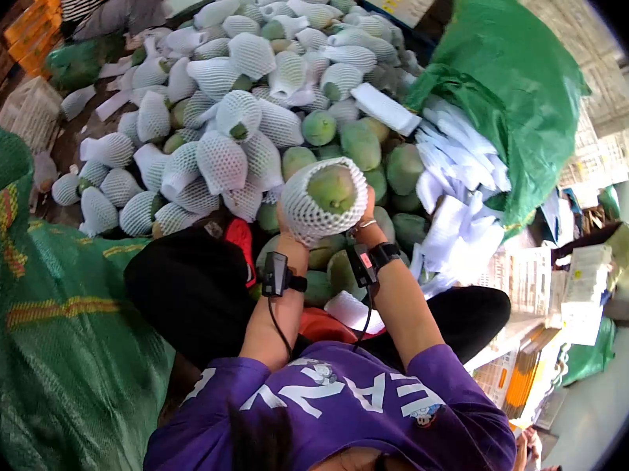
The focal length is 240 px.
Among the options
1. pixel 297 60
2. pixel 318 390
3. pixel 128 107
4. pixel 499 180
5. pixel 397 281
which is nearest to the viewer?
pixel 318 390

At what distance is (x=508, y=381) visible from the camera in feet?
2.16

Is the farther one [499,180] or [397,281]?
[499,180]

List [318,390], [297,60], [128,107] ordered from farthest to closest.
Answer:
[128,107] → [297,60] → [318,390]

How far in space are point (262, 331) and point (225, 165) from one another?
0.40 metres

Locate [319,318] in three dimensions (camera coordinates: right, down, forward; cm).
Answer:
(1.5, 23.1, 64.2)

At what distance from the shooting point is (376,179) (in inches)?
27.31

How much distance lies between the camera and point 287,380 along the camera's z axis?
0.24 m

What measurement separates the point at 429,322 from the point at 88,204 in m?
0.91

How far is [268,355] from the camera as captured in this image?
344mm

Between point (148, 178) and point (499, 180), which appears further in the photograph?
point (148, 178)

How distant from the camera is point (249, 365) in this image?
276mm

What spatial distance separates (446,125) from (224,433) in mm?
784

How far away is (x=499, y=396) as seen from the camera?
2.187ft

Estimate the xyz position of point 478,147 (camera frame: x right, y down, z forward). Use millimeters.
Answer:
(457, -243, 523)

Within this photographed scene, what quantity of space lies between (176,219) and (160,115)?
36.4 centimetres

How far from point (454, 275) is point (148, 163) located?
3.401 ft

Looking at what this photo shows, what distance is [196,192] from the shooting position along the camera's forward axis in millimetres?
610

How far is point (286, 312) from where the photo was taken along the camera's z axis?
0.38m

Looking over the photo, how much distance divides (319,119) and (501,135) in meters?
0.53

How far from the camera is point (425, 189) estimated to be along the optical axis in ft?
2.02

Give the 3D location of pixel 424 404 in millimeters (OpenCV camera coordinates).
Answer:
(117, 175, 187)
